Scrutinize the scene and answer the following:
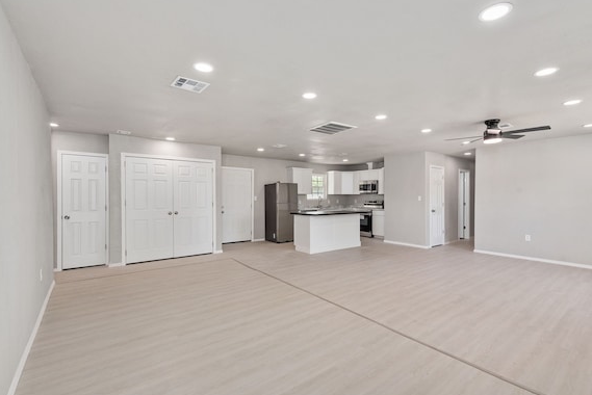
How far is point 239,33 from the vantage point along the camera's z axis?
6.95 feet

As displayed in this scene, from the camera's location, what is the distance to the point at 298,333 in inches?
112

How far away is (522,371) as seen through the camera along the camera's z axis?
2140 millimetres

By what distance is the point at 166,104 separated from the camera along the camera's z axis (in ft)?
12.5

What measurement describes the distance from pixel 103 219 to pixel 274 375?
5090 mm

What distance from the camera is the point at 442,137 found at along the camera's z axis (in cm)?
561

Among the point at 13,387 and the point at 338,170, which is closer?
the point at 13,387

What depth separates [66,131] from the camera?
543 centimetres

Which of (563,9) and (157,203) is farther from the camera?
(157,203)

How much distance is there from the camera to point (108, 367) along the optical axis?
2.37m

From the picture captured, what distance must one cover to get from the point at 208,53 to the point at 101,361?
273 cm

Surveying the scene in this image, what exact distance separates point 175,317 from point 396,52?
3.51 meters

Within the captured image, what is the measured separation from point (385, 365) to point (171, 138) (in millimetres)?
5636

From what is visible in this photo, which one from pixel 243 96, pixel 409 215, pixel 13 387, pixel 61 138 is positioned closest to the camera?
pixel 13 387

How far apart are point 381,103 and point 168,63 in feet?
8.06

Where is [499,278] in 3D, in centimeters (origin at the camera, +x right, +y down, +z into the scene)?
(342, 135, 457)

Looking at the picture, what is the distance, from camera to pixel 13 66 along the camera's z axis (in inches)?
89.1

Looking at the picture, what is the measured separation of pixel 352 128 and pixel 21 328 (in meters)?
4.68

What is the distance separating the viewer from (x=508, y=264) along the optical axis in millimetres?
5462

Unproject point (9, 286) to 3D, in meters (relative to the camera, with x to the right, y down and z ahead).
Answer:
(-2.02, 0.63, 2.12)

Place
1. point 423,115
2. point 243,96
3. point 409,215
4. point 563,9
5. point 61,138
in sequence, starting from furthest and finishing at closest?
point 409,215 > point 61,138 > point 423,115 > point 243,96 > point 563,9

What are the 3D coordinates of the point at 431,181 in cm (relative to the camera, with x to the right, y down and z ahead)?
(361, -43, 738)

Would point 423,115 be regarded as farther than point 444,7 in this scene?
Yes
